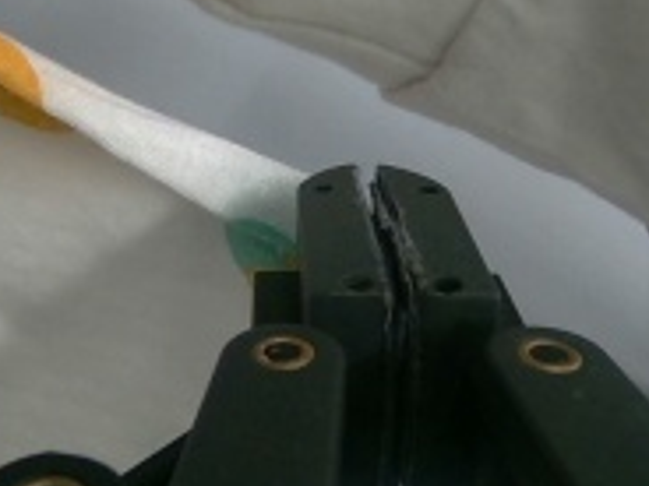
How far from the camera would you say the surface at (527,213) is? Roughly is fine. Tell me briefly.
About 27 cm from the camera.

How far is the surface at (319,470) from me, looking through this camera? Roughly is fine. Tell me briefly.
Somewhere near 6 cm.

How far back from the lens is the surface at (185,110)? Roughly is fine. Answer in a sentence.
It's roughly 21 cm from the lens.

Estimate depth: the surface at (643,343). Roughly is fine. Tell me briefly.
27 cm from the camera.

Depth-wise, the surface at (393,353) or the surface at (54,12): which comes first? Answer in a sentence.
The surface at (393,353) is closer.

distance from camera to the surface at (365,413)? Roughly is fine. Answer in a sentence.
That's 8 cm.

what's the real distance the surface at (365,413) to the surface at (54,12)
Roughly is fine. Tell me briefly.
roughly 16 cm

Judging from the image, how far is the surface at (185,110) from the surface at (643,343)? Roughly is fine. Tell me briefly.
Somewhere around 17 cm.

